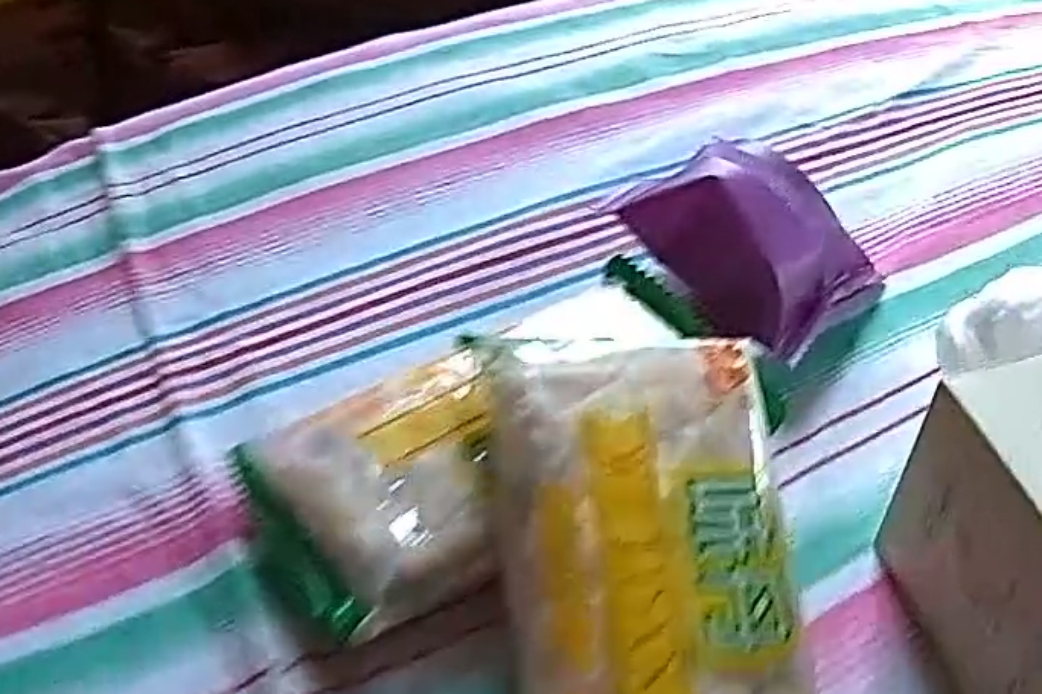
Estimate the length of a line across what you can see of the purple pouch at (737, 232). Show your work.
Actual size ≈ 6.2 cm
Opposite edges: (682, 167), (837, 349)
Apparent size = √((837 − 682)² + (349 − 167)²) = 239 px
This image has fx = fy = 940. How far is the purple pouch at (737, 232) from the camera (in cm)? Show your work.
Depth = focal length × actual size / apparent size = 940 × 6.2 / 239 = 24.4 cm
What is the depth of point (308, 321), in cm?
23.3
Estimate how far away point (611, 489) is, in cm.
16.1
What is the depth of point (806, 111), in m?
0.299
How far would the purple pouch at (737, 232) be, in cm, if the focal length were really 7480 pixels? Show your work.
Depth = focal length × actual size / apparent size = 7480 × 6.2 / 239 = 194.0 cm
